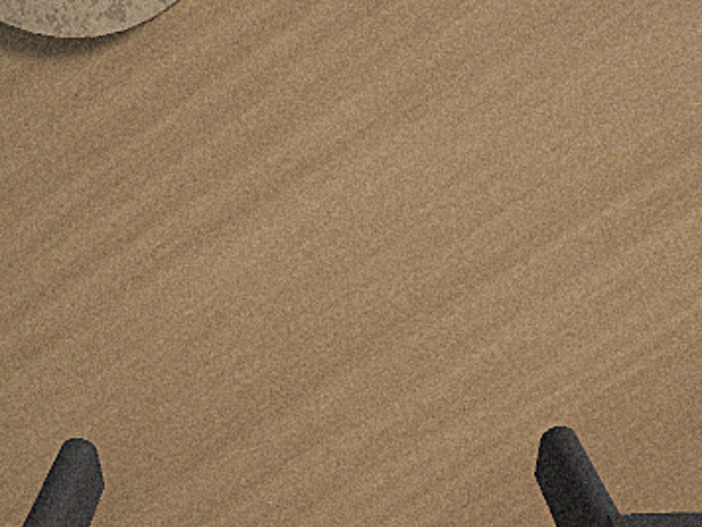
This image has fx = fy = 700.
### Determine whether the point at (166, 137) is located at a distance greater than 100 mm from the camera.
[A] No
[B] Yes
B

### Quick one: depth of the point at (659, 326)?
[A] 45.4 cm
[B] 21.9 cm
B

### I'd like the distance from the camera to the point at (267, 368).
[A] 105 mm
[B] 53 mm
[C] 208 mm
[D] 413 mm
C

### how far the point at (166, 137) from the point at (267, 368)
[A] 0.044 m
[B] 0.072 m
B

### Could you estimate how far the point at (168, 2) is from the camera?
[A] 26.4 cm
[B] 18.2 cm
B

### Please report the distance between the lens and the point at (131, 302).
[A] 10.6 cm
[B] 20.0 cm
B

